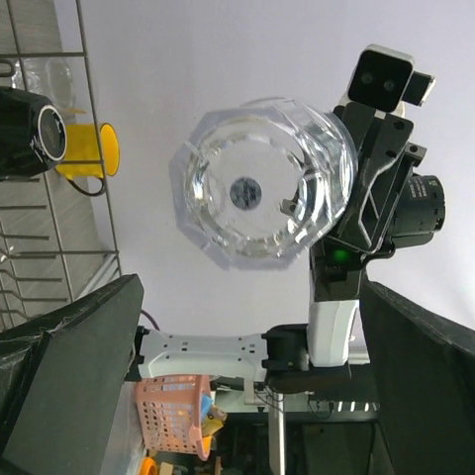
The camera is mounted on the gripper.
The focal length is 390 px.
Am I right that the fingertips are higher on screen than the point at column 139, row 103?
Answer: No.
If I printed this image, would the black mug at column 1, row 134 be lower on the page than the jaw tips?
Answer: No.
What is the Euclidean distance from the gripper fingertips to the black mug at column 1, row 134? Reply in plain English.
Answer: Around 266 millimeters to the black mug at column 1, row 134.
